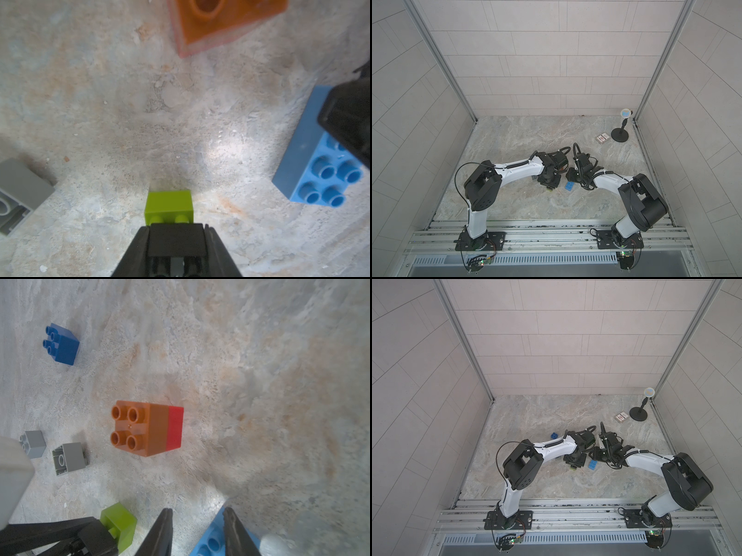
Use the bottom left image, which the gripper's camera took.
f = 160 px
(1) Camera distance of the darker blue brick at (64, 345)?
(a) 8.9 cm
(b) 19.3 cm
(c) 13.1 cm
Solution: b
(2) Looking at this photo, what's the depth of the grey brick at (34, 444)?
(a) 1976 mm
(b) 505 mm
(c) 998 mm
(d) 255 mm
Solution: d
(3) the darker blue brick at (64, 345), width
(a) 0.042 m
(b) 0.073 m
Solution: a
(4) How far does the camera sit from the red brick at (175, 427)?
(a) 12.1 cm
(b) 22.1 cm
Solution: a
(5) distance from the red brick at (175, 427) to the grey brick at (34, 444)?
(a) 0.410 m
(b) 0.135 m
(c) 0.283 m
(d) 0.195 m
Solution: c
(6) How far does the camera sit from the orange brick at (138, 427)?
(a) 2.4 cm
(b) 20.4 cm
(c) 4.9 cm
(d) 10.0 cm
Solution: d
